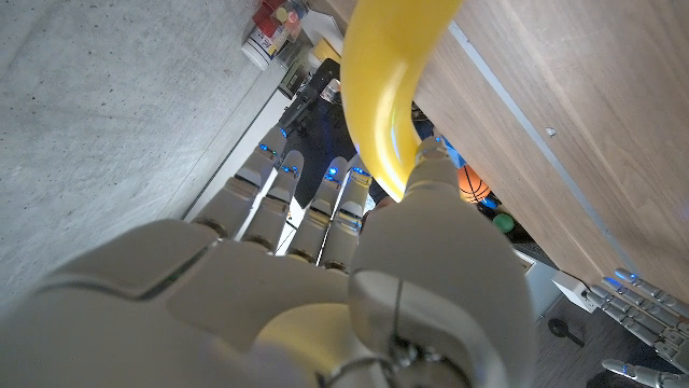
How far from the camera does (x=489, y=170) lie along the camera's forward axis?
640 mm

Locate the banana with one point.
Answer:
(390, 87)

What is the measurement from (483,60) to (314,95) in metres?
0.467

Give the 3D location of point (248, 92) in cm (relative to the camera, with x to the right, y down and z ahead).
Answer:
(-54.9, -59.6, 143.0)

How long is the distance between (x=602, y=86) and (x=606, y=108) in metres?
0.032

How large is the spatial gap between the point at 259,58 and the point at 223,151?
3.808 feet

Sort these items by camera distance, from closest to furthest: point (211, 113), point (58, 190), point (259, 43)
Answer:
point (58, 190) → point (259, 43) → point (211, 113)

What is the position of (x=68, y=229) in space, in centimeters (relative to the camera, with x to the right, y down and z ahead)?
(-80.0, 7.9, 70.3)

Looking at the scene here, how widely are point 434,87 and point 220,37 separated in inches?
26.52

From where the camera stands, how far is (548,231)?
0.681 meters

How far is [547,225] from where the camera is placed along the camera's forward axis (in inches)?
25.89

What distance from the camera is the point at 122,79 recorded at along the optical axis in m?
0.510

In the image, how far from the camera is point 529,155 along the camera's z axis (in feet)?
1.544

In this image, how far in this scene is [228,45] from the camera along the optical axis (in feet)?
2.720

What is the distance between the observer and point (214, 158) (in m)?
1.800

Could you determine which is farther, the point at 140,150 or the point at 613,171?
the point at 140,150

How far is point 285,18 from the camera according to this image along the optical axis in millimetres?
726

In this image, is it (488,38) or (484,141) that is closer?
(488,38)
